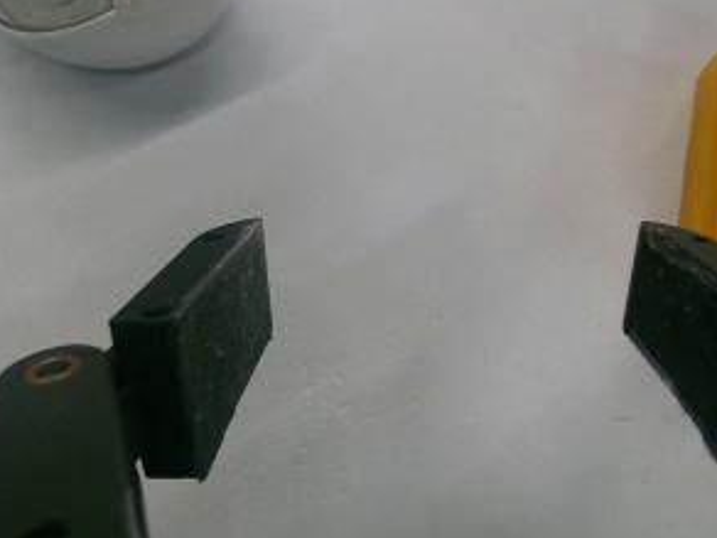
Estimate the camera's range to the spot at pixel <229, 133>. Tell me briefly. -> 20.1 cm from the camera.
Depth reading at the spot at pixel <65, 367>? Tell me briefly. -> Roughly 7.7 cm from the viewpoint.
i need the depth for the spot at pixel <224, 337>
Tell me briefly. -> I'd say 8.9 cm.
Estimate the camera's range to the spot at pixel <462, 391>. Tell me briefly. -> Somewhere near 16.6 cm.
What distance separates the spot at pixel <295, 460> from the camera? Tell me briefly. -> About 15.9 cm from the camera.
